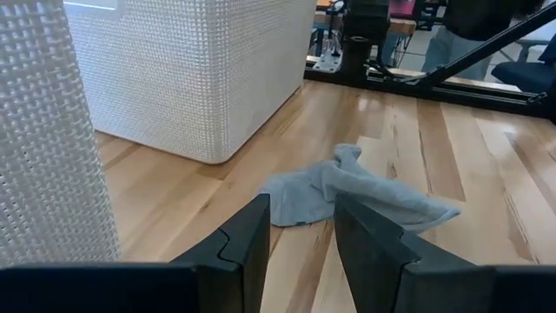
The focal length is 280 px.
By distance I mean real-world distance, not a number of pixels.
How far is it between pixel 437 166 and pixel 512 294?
0.371 m

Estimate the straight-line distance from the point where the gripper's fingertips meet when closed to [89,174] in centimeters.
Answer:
12.9

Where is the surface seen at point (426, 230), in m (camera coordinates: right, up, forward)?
(0.142, -0.070, 0.271)

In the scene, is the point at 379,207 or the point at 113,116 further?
the point at 113,116

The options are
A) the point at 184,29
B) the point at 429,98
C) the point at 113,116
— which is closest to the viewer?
the point at 184,29

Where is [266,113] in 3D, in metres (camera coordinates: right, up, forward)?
(-0.020, 0.068, 0.422)

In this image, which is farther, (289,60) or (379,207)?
(289,60)

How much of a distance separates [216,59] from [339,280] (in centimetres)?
22.0

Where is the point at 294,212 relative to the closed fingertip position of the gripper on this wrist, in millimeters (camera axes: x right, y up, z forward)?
(5, -34, 169)

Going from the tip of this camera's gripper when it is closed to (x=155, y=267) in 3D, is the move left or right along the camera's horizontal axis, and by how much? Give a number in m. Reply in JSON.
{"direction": "left", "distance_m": 0.026}

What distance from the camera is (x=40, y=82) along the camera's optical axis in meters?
0.122

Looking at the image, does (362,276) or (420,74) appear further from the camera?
(420,74)

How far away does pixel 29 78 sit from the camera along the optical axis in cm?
11.8

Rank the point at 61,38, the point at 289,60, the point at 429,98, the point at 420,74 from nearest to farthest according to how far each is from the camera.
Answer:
the point at 61,38 → the point at 289,60 → the point at 429,98 → the point at 420,74

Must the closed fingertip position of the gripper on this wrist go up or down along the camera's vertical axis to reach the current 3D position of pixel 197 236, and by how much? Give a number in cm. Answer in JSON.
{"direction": "down", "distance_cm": 5.1}

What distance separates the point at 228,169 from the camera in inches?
13.35

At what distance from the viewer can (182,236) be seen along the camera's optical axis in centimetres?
25.3

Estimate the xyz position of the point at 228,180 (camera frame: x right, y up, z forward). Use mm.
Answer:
(-59, -24, 320)

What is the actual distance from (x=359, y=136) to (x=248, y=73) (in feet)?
0.635

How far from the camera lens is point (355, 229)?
0.082m

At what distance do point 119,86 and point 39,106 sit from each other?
0.213 m

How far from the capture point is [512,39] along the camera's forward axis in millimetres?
462

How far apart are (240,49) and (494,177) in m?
0.344

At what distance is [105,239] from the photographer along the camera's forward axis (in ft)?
0.608

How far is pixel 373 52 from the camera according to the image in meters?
0.598

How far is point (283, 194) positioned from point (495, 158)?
0.312 meters

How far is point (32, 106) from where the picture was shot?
0.403 ft
